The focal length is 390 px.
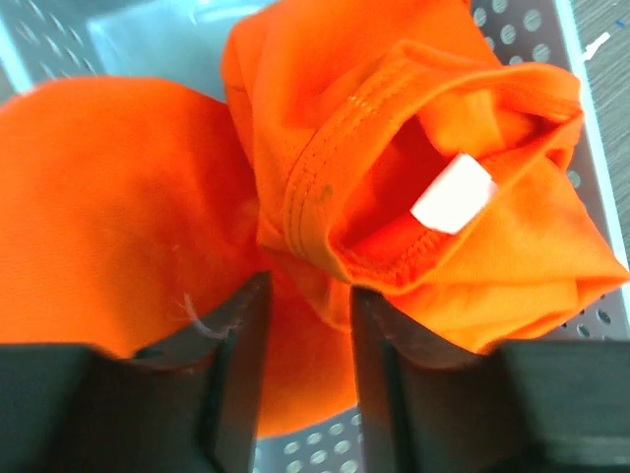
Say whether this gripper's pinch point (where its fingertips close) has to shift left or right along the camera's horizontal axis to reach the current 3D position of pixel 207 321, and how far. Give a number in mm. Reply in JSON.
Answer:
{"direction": "left", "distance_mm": 25}

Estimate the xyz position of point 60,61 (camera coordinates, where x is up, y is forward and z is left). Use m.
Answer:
(0.075, 0.162, 0.108)

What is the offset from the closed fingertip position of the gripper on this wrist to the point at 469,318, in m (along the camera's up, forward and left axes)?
(-0.016, 0.007, -0.065)

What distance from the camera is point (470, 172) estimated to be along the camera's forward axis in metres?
0.12

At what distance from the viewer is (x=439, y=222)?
0.12 metres

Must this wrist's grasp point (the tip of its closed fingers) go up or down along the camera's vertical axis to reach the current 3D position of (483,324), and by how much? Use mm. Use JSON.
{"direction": "down", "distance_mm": 20}

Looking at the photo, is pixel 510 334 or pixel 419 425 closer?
pixel 419 425

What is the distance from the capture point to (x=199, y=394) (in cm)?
7.5

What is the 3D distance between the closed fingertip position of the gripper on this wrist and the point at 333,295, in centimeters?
1.4

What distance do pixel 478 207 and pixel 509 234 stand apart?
2.2cm

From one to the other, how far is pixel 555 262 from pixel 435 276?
47 mm

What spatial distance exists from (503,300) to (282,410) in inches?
3.81

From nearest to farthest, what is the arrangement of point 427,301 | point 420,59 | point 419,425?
point 419,425 → point 420,59 → point 427,301

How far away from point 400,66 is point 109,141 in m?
0.10

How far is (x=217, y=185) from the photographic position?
0.14 metres

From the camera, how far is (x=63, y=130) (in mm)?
119

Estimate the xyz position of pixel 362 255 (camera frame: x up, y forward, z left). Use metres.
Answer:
(-0.006, 0.136, -0.017)

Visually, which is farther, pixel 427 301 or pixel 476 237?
pixel 427 301

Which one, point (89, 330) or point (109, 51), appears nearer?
point (89, 330)

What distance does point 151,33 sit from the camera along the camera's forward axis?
0.678 feet

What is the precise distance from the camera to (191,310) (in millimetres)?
130

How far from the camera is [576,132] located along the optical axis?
0.504 feet

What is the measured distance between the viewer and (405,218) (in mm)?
134

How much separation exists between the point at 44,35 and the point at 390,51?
146 mm

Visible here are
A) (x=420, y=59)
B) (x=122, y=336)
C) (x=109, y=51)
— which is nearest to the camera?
(x=420, y=59)

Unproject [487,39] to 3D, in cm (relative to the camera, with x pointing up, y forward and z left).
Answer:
(9.8, 18.9, -8.5)

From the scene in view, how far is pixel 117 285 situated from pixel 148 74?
5.54 inches
